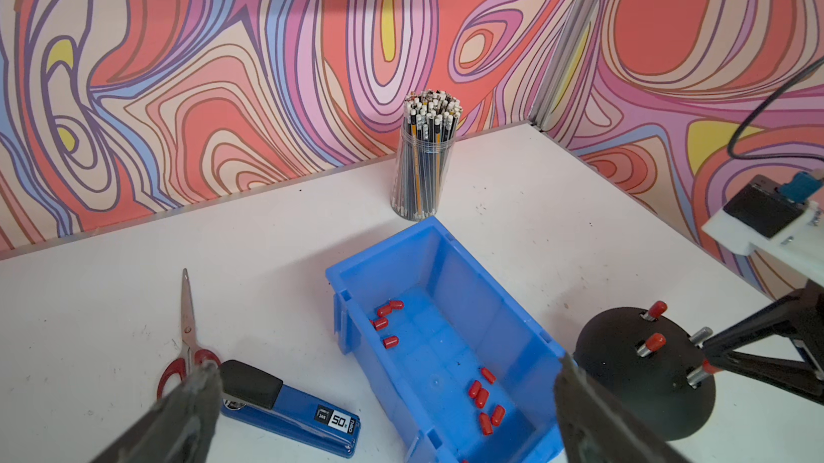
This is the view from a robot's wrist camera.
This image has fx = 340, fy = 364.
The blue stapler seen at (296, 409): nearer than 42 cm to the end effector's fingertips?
yes

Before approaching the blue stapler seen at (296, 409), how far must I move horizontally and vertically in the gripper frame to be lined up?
left by 8.3 cm, then down by 23.0 cm

